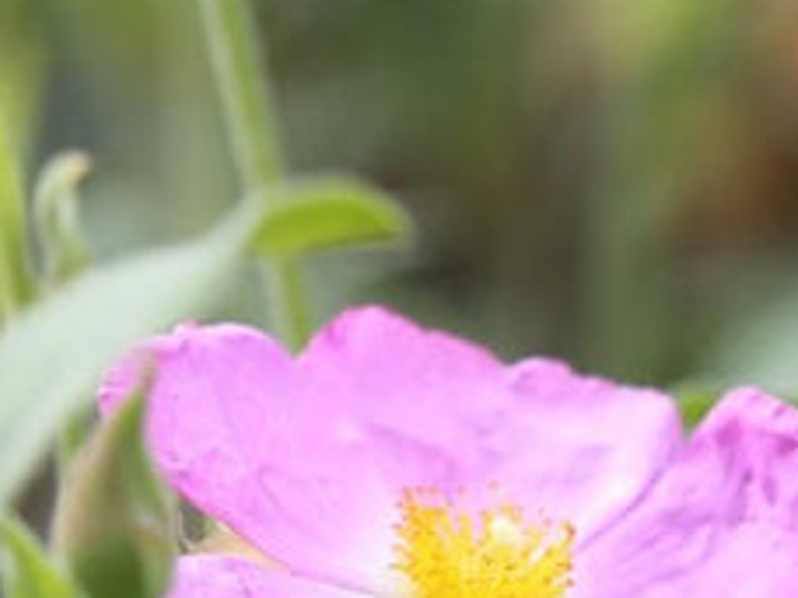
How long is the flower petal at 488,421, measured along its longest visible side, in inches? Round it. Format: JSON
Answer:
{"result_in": 1}
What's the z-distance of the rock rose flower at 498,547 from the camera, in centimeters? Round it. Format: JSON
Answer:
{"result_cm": 36}
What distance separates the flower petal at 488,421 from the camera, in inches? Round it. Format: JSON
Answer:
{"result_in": 15}
